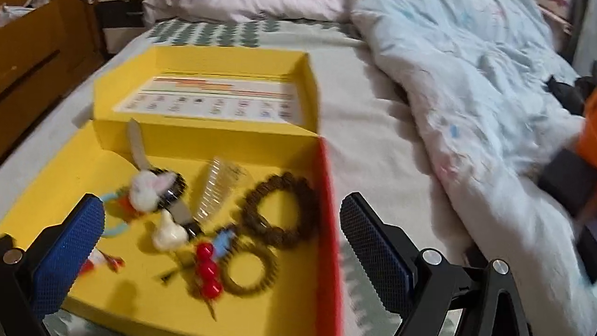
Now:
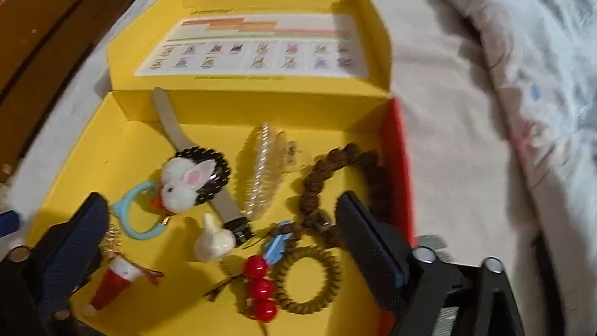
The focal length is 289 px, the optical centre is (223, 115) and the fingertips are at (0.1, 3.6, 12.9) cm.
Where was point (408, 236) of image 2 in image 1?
[332, 240]
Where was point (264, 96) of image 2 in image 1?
[219, 132]
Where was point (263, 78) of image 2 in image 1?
[219, 121]
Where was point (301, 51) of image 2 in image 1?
[251, 105]
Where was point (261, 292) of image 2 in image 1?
[208, 270]
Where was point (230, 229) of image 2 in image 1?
[185, 228]
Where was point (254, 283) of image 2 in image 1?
[203, 266]
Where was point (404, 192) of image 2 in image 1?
[329, 208]
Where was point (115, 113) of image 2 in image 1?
[91, 141]
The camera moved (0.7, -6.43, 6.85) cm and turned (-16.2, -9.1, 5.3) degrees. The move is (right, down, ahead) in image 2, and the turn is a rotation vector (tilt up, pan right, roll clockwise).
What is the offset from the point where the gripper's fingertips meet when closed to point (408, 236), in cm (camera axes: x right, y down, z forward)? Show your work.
Same point in image 1: (332, 240)
Lens distortion: too large to triangulate
Estimated depth ≈ 15.8 cm
Right of the camera ≈ 12.9 cm
Down from the camera ≈ 8.4 cm
Offset = (right, down, depth) − fingertips = (12.9, 8.4, 15.8) − (0.1, 3.6, 12.9) = (12.8, 4.8, 2.9) cm
Is that point where the fingertips would close? no
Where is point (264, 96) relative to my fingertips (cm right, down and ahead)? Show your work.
Same point in image 1: (219, 132)
Lens distortion: small
With the camera's turn undone = (219, 132) rotated by (16.2, 9.1, -5.3) degrees = (264, 47)
Parallax in y = 47 − 96 = -49 px
Pixels from centre = 47 − 115 = -68 px
Depth = (focal length × move down − pixels from centre × move ahead) ÷ parallax = (289 × (-6.43) − (-68) × 6.85) ÷ (-49) = (-1858.27 − (-465.8)) ÷ (-49) = -1392.47 ÷ (-49) = 28.4 cm
Right of the camera = (x − centre x) × depth ÷ focal length = (264 − 223) × 28.4 ÷ 289 = 4.0 cm
Down from the camera = (y − centre y) × depth ÷ focal length = (96 − 115) × 28.4 ÷ 289 = -1.9 cm
Offset = (right, down, depth) − fingertips = (4.0, -1.9, 28.4) − (0.1, 3.6, 12.9) = (3.9, -5.5, 15.5) cm
Is that point where the fingertips would close? no
